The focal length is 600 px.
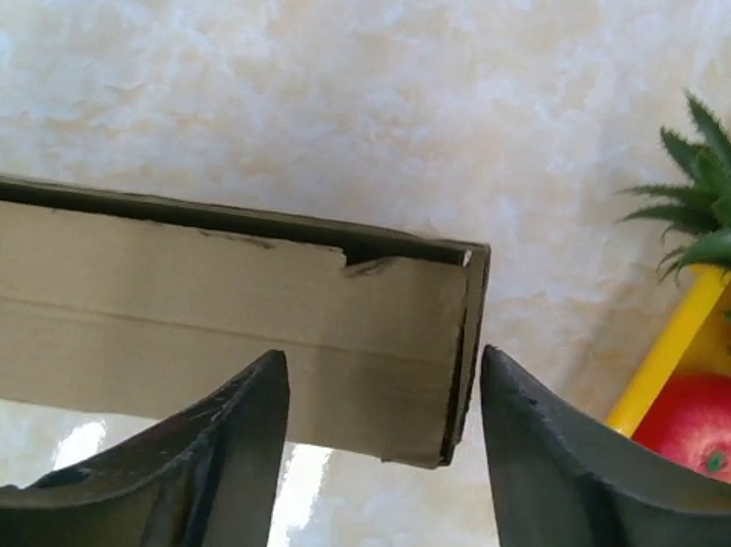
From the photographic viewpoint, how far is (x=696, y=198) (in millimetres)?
251

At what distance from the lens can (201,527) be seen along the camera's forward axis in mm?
82

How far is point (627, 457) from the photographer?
0.082 m

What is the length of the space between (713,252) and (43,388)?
253mm

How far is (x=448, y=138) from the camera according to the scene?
0.370 m

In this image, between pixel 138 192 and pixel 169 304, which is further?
pixel 138 192

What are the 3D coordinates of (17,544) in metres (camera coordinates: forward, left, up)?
(0.046, 0.026, -0.020)

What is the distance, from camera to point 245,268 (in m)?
0.175

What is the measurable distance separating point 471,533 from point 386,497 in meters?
0.052

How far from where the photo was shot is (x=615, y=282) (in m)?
0.345

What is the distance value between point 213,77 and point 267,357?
11.97 inches

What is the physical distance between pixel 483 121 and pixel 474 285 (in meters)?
0.228

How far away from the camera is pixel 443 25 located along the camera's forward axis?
0.381 metres

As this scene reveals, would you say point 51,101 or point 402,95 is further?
point 51,101

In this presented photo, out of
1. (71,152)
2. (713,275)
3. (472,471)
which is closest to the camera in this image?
(713,275)

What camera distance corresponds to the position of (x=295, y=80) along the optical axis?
0.386 metres

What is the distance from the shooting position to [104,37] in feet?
1.329

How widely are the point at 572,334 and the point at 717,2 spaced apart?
0.231 metres

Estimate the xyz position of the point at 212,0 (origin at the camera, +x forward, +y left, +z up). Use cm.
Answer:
(40.1, 10.0, 17.9)

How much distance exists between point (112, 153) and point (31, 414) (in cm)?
16.8

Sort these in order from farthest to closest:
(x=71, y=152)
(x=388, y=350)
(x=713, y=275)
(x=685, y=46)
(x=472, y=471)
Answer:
(x=71, y=152) > (x=685, y=46) > (x=472, y=471) > (x=713, y=275) > (x=388, y=350)

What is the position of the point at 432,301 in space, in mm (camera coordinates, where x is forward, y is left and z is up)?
(166, -19, -8)

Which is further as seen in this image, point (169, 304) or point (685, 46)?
point (685, 46)
